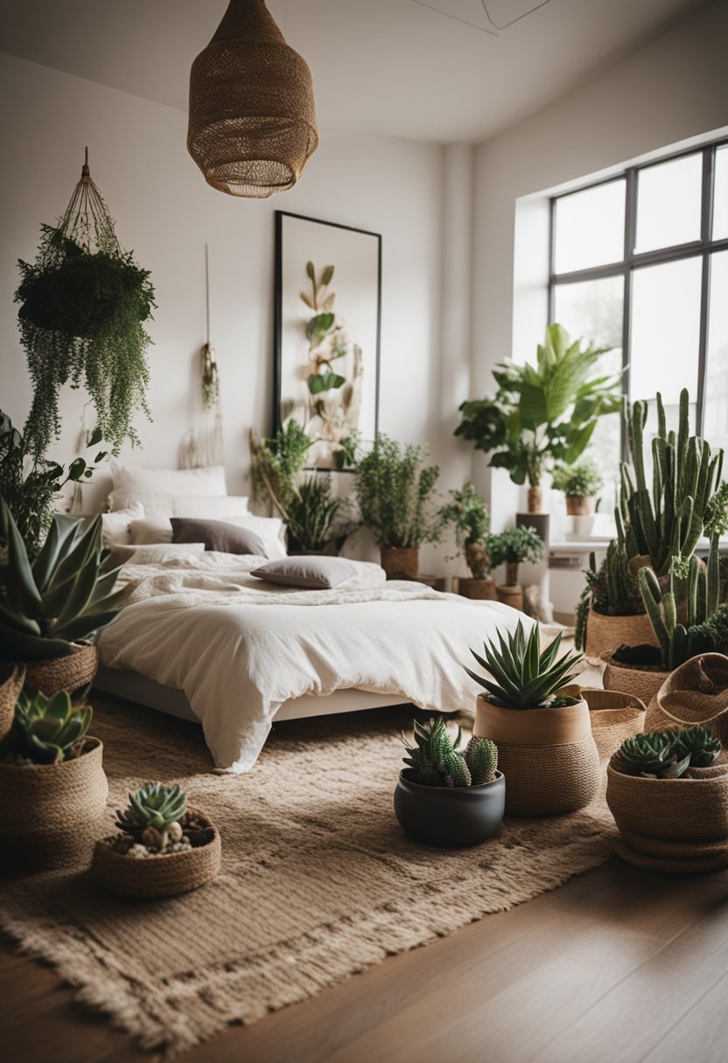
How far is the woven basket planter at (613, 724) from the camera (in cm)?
323.8
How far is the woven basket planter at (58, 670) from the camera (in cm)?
226.8
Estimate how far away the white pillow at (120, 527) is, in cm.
523.4
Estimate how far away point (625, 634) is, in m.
4.688
